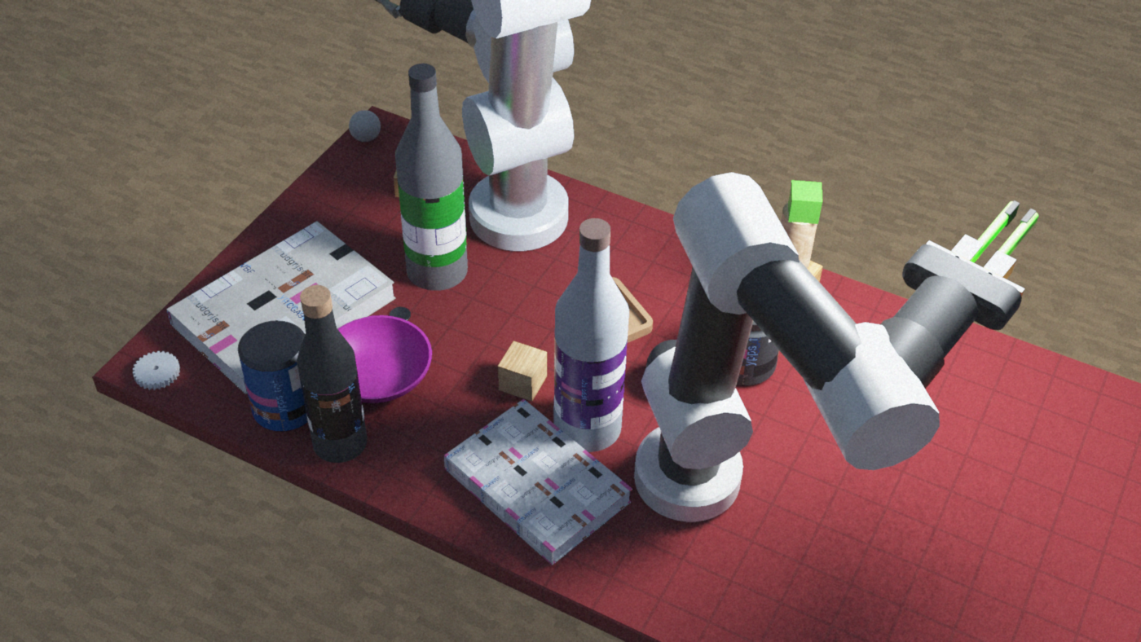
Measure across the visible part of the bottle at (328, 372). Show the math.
True size ≈ 5.8 cm
Edge pixels: (300, 378), (356, 368)
Size in pixels = sqrt((356 - 300)^2 + (378 - 368)^2) = 57 px
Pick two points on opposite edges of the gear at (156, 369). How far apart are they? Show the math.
True size ≈ 5.0 cm
Edge pixels: (133, 376), (177, 364)
Size in pixels = sqrt((177 - 133)^2 + (376 - 364)^2) = 46 px
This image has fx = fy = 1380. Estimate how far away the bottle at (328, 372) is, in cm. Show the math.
Depth = focal length * true size / size in pixels = 1380 * 5.8 / 57 = 140.4 cm
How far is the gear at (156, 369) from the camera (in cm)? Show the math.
Depth = focal length * true size / size in pixels = 1380 * 5.0 / 46 = 150.0 cm
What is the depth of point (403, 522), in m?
1.462
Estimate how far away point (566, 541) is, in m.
1.419
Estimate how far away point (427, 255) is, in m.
1.654
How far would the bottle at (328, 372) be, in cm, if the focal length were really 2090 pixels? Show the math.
Depth = focal length * true size / size in pixels = 2090 * 5.8 / 57 = 212.7 cm
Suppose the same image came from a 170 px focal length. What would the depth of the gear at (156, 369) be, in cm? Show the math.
Depth = focal length * true size / size in pixels = 170 * 5.0 / 46 = 18.5 cm
